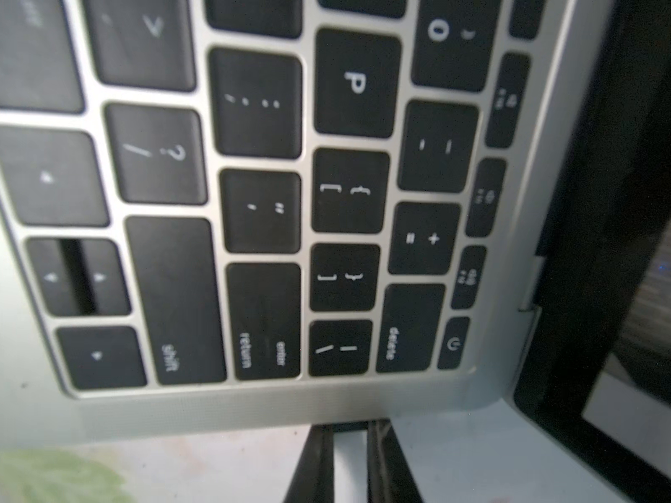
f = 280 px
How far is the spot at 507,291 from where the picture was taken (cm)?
7

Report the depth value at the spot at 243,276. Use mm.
63

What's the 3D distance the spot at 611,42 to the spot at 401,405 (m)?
0.09

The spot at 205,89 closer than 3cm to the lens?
No

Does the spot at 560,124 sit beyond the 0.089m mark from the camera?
No

